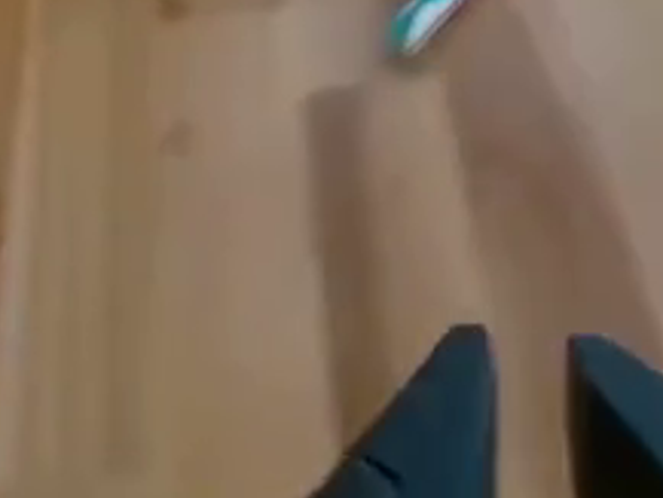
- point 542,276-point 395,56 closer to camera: point 542,276
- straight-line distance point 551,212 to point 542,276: 2 centimeters
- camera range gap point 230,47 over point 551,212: 5 centimeters
